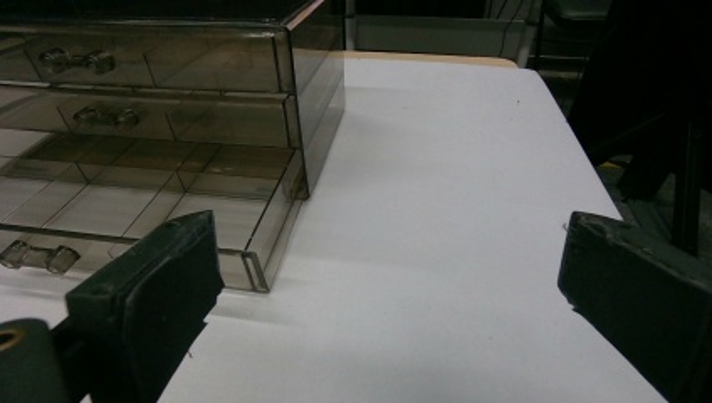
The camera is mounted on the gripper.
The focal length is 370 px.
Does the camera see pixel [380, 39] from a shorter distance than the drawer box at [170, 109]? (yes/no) No.
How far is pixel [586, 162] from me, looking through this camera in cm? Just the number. 26.4
